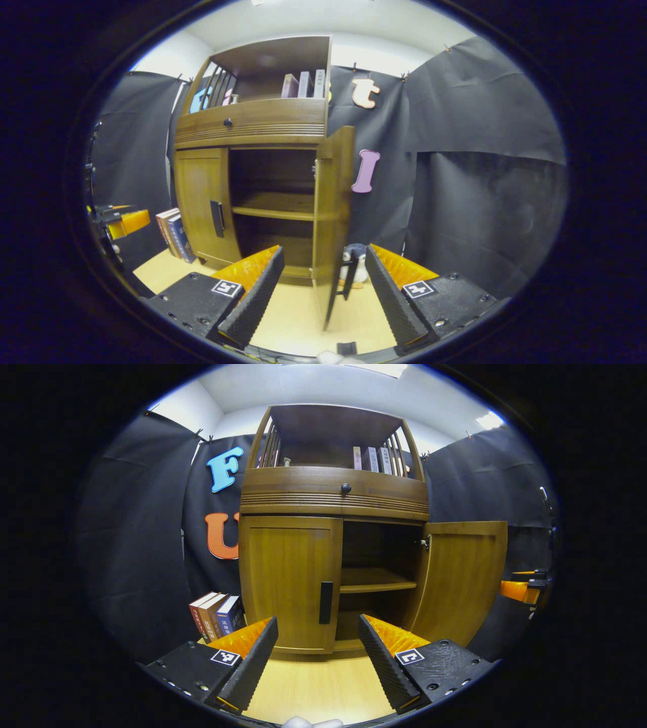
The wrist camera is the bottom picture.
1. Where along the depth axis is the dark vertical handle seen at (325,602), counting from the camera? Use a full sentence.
The estimated depth of the dark vertical handle seen at (325,602) from the camera is 39.6 centimetres.
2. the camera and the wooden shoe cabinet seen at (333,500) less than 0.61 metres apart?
yes
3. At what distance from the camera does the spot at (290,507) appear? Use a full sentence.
The spot at (290,507) is at a depth of 37.0 centimetres.
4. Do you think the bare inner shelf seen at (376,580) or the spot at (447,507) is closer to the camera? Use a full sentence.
The bare inner shelf seen at (376,580) and the spot at (447,507) differ in depth, and the closer of them is the bare inner shelf seen at (376,580).
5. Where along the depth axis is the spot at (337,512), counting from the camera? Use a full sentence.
Measured from the camera, the spot at (337,512) is 37.8 centimetres away.
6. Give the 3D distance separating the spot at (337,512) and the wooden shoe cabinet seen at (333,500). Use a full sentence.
The 3D distance between the spot at (337,512) and the wooden shoe cabinet seen at (333,500) comes to 3.4 centimetres.
